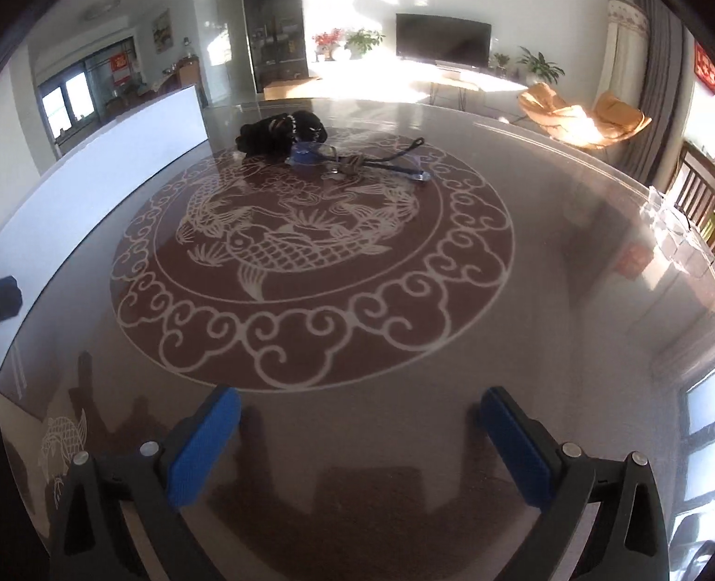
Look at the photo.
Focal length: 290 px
Work out how far the surface at (479, 519) is from the camera's viewpoint.

About 78 mm

Let me check the distance from the surface at (479, 519) to the surface at (289, 465).

About 81 mm

If I'm looking through this camera, how far away is the surface at (430, 302)?

About 147 mm

camera to the surface at (340, 403) distance pls

About 115 mm

Is the surface at (174, 310) in front of the surface at (264, 120), as seen from the camera? Write 1 for yes and 0 for no.

1

From where this photo was taken, how far away is the surface at (289, 465)?

About 98 mm

